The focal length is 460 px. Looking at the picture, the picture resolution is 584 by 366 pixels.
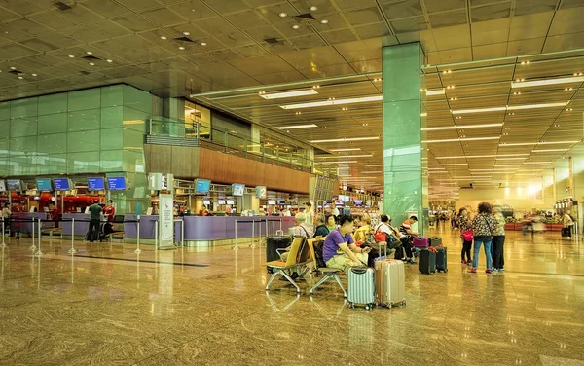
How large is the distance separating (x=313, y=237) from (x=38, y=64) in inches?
434

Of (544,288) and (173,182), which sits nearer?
(544,288)

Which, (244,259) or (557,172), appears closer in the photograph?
(244,259)

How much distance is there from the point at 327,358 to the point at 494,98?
15572 millimetres

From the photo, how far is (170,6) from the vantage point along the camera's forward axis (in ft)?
32.5

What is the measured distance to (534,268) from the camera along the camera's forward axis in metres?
10.1

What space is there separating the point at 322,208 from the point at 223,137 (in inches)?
208

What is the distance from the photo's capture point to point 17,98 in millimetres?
19062

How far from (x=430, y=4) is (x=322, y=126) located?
1296 cm

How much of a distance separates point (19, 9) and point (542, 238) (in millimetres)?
23269

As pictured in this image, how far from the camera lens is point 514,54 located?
12695 mm

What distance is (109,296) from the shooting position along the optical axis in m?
6.43

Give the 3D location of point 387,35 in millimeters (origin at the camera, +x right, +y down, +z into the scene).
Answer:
(2378, -3658, 11328)

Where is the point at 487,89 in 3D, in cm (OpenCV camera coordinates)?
(662, -319, 1550)

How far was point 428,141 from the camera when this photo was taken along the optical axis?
1014 inches

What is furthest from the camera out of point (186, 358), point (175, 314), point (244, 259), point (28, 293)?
point (244, 259)

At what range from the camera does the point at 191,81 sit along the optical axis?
15844mm

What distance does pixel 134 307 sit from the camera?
5.74 meters

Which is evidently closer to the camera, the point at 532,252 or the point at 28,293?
the point at 28,293

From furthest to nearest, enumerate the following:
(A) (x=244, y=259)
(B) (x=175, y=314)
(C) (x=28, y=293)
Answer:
(A) (x=244, y=259)
(C) (x=28, y=293)
(B) (x=175, y=314)

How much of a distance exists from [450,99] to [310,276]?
1117cm

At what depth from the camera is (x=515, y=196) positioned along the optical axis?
60094mm

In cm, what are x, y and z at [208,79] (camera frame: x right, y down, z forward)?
(-282, -352, 1550)
